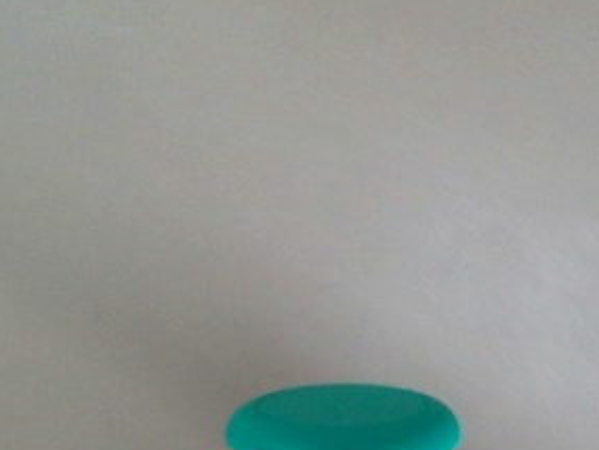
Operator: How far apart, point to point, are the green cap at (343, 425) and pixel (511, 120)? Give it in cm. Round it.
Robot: 27
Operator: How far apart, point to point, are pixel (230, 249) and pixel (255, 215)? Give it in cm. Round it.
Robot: 2
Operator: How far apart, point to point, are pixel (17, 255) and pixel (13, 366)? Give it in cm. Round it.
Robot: 5
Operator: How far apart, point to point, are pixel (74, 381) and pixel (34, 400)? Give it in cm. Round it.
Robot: 2
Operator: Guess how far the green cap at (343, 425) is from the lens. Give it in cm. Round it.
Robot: 14
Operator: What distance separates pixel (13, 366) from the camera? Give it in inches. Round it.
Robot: 16
